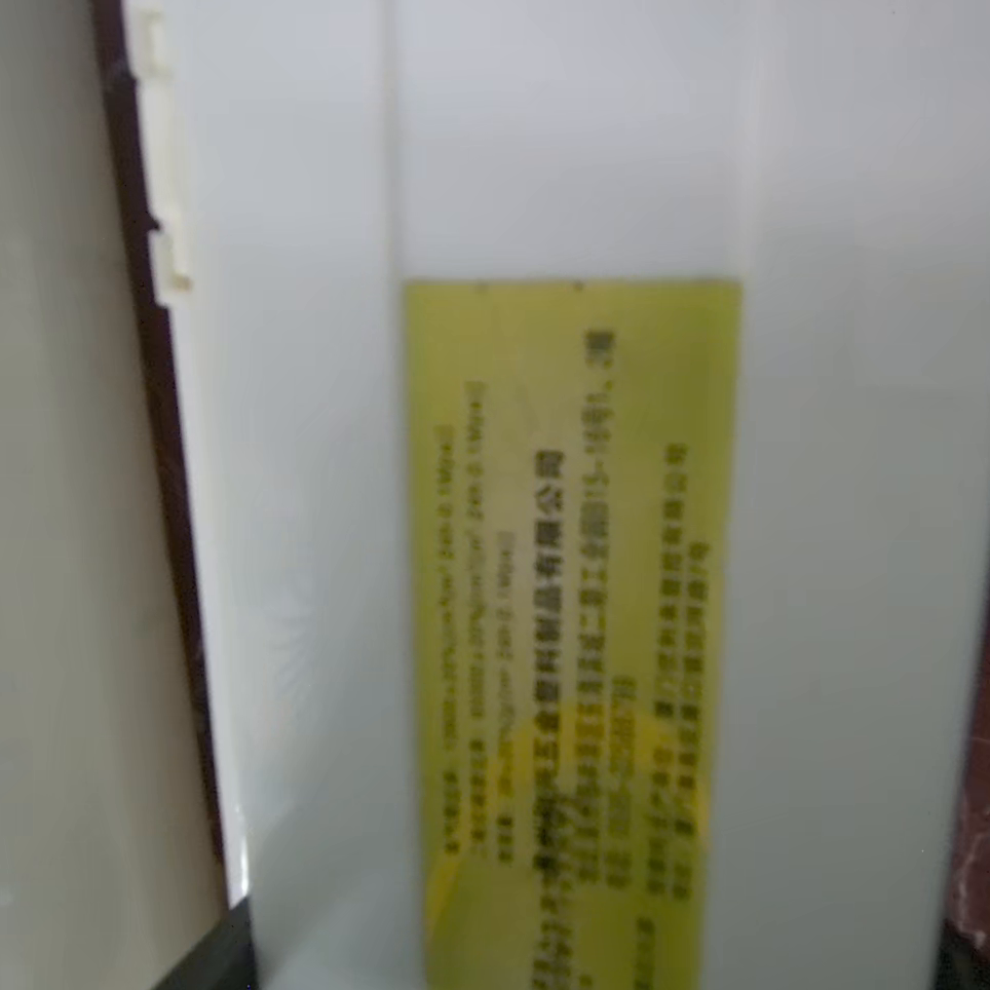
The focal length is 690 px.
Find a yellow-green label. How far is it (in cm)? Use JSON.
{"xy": [567, 384], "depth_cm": 5.8}
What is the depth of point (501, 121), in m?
0.056
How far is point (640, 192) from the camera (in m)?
0.055
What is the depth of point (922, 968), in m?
0.066
